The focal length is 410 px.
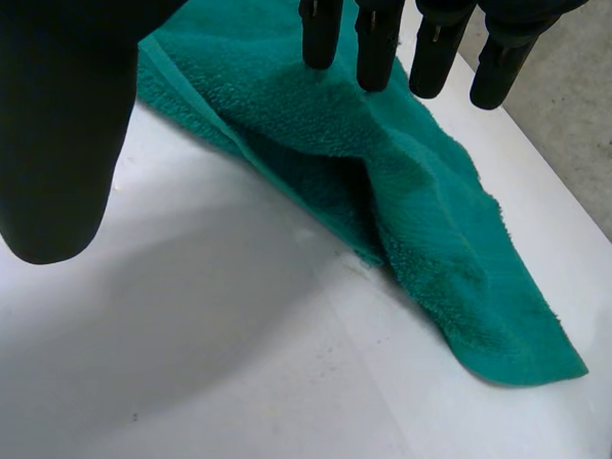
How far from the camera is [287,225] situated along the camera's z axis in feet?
0.696

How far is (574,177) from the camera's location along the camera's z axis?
58.2cm

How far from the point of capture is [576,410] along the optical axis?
272 millimetres

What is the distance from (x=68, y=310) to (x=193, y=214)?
0.217ft

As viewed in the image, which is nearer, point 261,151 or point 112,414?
point 112,414

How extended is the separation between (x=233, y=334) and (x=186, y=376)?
0.025 metres

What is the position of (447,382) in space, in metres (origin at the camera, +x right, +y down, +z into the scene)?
(0.076, 0.082, 0.216)

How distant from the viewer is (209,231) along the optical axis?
183 mm

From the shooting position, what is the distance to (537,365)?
257 mm

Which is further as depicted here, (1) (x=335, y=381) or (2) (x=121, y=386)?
(1) (x=335, y=381)

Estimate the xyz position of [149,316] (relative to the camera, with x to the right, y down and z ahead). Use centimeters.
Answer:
(-5.8, 3.2, 14.9)

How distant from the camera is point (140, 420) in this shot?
0.426 ft

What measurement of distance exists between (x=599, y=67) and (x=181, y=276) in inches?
24.77

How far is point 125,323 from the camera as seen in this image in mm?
143

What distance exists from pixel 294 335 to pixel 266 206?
0.069 metres

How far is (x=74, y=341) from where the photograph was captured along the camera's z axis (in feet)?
0.434
